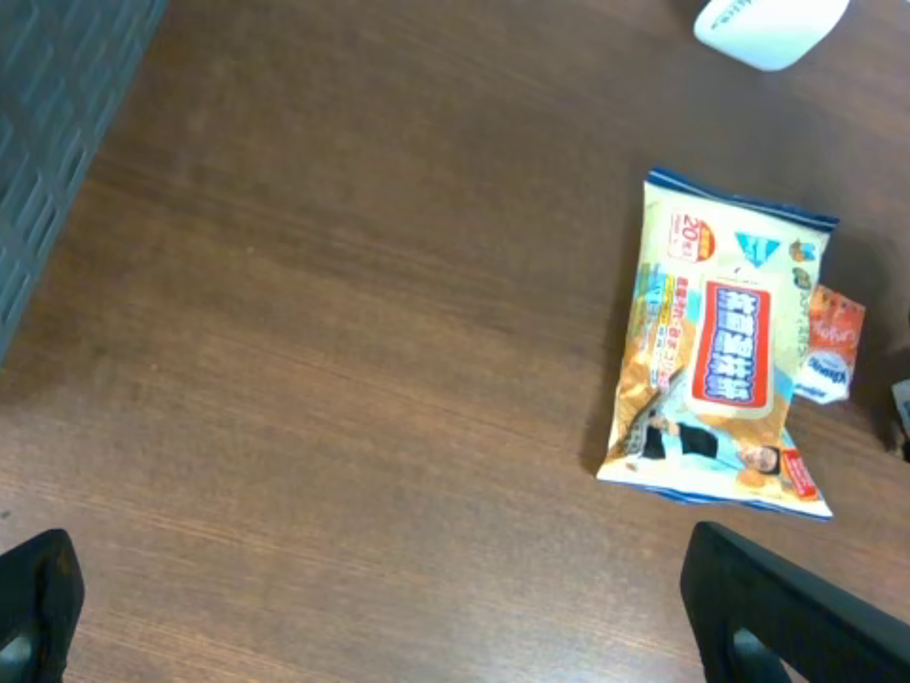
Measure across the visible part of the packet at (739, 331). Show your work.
Physical size ≈ 20.8 cm
Endpoints: (712, 502), (761, 202)
Apparent size = √((761 − 712)² + (502 − 202)²) = 304 px
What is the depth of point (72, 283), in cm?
35.6
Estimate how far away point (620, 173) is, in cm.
44.9
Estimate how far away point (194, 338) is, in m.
0.364
